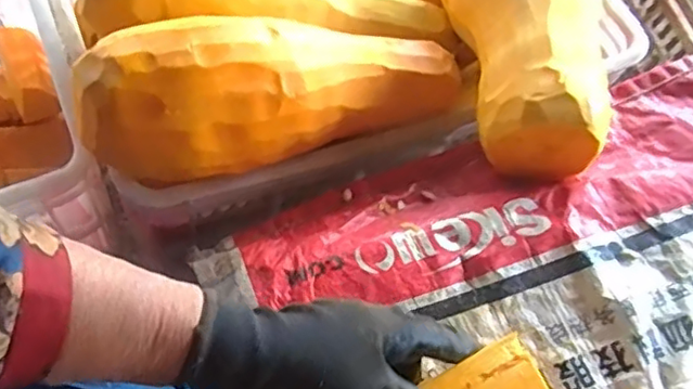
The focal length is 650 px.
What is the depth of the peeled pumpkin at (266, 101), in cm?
51.4
